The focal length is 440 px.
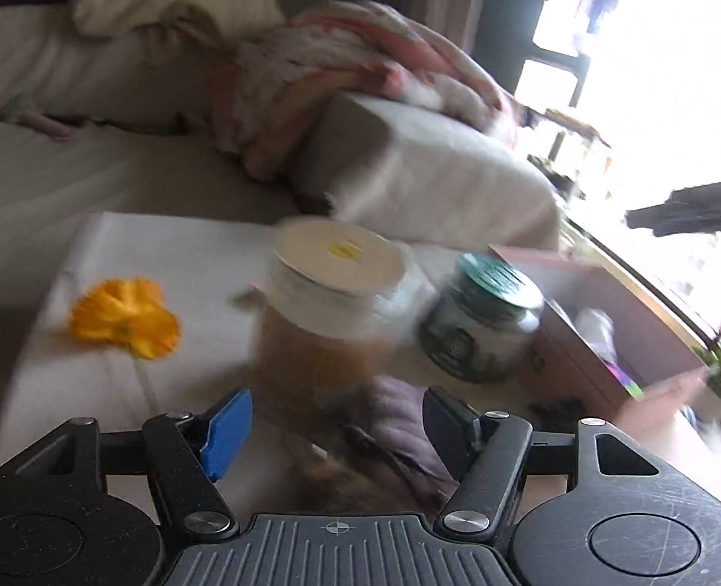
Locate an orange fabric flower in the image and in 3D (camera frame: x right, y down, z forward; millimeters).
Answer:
(126,318), at (-145, 16, 246)

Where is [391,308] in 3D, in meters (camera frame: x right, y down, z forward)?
(0.015, 0.008, 0.213)

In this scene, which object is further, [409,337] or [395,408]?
[409,337]

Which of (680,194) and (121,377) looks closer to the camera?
(121,377)

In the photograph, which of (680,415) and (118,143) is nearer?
(680,415)

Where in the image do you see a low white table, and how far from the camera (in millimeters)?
(194, 265), 346 millimeters

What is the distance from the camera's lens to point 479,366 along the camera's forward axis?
0.963 feet

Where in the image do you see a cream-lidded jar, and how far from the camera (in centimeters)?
(335,265), 21.0 centimeters

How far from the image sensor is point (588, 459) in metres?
0.071

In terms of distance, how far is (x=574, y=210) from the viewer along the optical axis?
2.263 meters

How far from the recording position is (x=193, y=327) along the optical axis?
0.287 meters

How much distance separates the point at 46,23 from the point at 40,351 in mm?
850

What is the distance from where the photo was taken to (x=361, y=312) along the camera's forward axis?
202 mm

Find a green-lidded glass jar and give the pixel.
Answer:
[482, 324]

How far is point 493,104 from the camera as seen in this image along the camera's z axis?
0.612m

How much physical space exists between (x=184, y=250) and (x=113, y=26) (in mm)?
665

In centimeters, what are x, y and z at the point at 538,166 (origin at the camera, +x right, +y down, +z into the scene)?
(99.3, -69.4, 223.0)

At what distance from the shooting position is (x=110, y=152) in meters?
0.634

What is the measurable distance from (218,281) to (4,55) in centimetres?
85.6

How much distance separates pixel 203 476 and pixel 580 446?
0.239 ft

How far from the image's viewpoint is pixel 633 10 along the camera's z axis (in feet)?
6.137
